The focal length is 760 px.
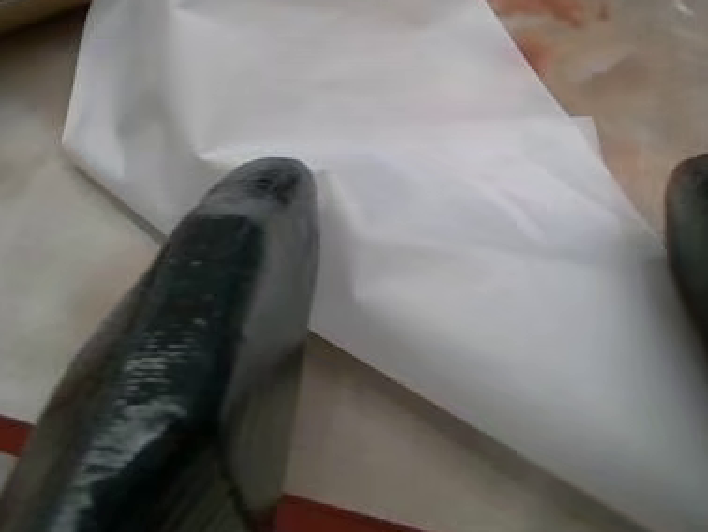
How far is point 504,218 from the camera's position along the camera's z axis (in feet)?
0.35

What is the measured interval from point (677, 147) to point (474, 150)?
0.03 m

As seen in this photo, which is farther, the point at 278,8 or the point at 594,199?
the point at 278,8

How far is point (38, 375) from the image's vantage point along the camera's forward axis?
0.11 metres

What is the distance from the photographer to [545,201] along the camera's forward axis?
10.9 cm

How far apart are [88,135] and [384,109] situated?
53 millimetres

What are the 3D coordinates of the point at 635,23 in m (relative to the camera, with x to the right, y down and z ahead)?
(0.053, -0.046, 0.138)

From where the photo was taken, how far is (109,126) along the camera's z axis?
0.442 feet

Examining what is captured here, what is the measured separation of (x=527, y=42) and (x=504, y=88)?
0.058ft

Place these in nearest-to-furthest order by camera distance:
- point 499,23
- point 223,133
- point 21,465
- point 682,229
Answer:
point 21,465
point 682,229
point 223,133
point 499,23

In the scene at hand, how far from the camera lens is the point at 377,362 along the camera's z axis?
0.10 meters

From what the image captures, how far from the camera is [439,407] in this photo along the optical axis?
0.09 m

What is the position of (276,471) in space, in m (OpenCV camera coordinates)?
(-0.008, 0.022, 0.083)

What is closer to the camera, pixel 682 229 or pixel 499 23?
pixel 682 229

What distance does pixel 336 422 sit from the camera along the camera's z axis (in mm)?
96

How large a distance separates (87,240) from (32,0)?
59 millimetres

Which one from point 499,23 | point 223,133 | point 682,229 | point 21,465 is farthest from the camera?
point 499,23

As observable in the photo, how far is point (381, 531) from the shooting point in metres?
0.09

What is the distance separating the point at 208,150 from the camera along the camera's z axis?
118 millimetres

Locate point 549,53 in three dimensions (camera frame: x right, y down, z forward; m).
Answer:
(0.036, -0.039, 0.137)

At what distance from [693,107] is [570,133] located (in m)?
0.02

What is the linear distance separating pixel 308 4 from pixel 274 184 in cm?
5.7
